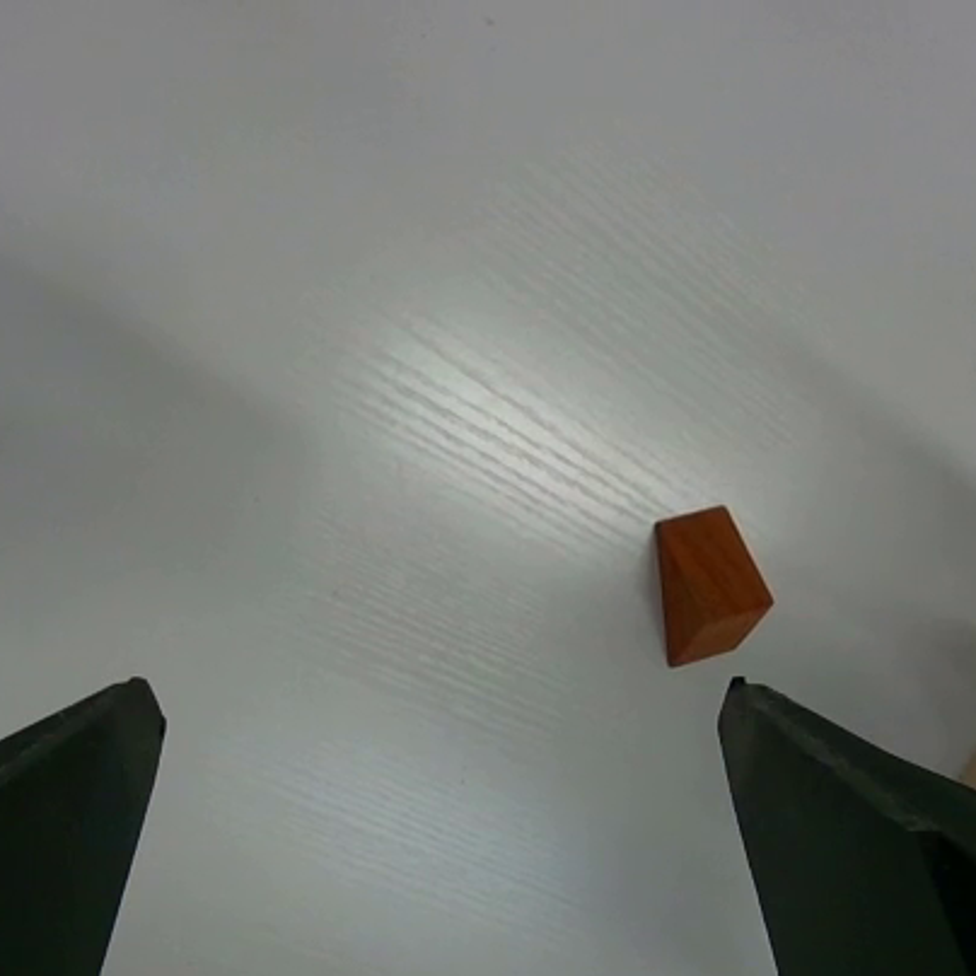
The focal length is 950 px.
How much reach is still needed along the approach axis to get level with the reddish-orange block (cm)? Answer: 12.7 cm
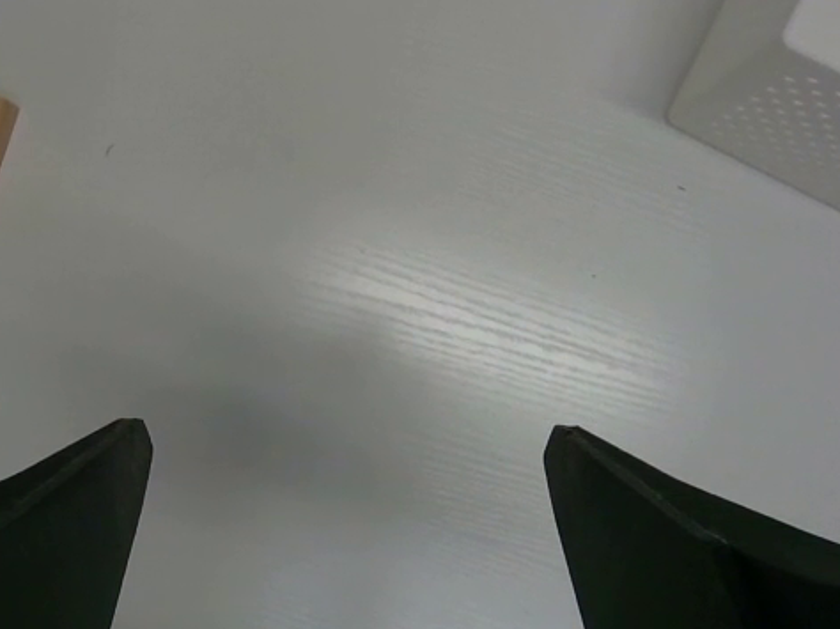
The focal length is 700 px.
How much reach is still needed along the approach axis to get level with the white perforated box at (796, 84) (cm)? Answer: 17.0 cm
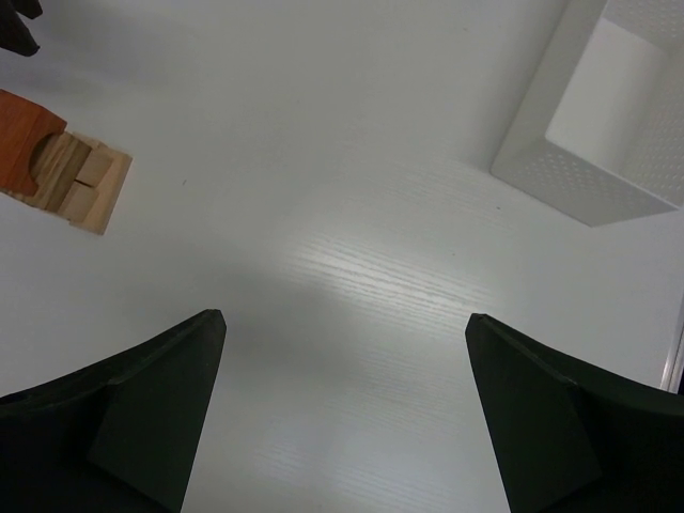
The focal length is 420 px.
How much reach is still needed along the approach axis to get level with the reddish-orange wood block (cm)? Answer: 16.9 cm
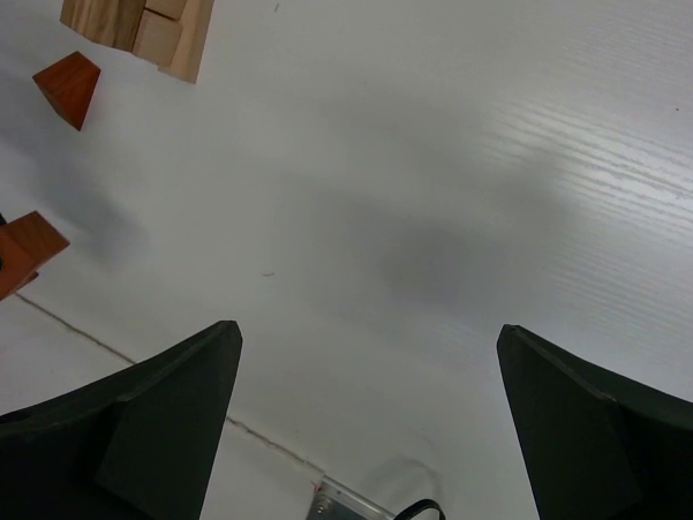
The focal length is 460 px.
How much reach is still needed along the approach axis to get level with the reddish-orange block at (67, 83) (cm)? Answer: 26.9 cm
